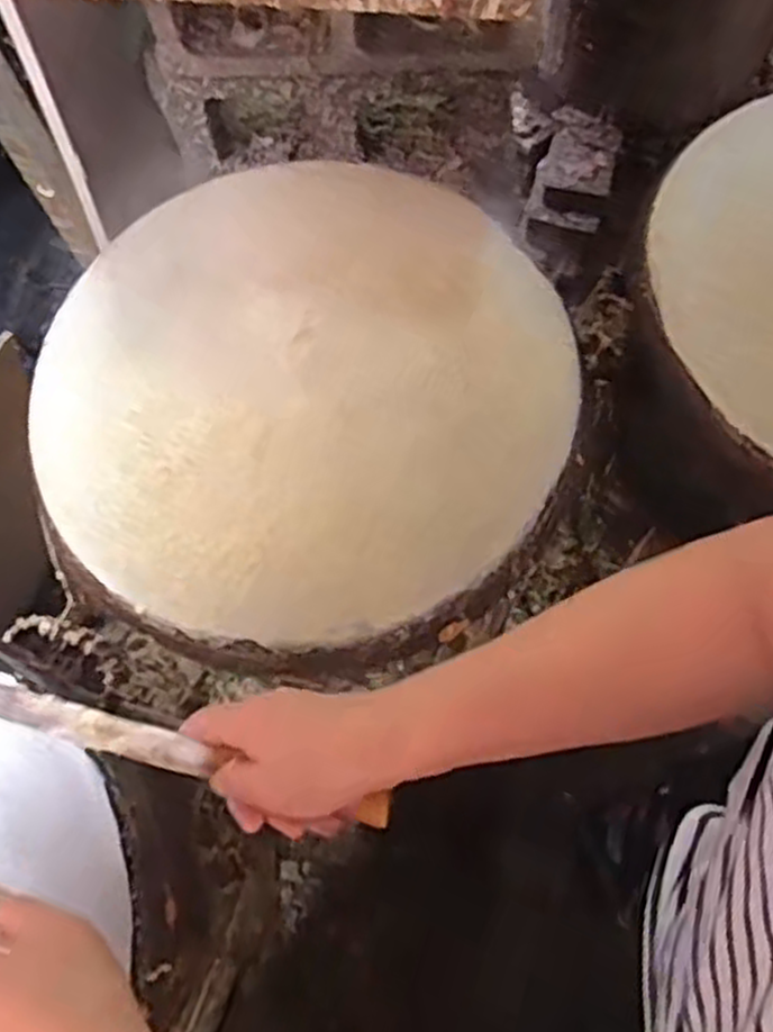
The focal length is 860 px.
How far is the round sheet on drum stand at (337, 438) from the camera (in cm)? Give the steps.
Edge pixels: (30, 408), (582, 408)
Actual size ≈ 39.0 cm
Apparent size = 582 − 30 = 552 px
Distance from the camera = focal length × actual size / apparent size = 860 × 39.0 / 552 = 60.8 cm
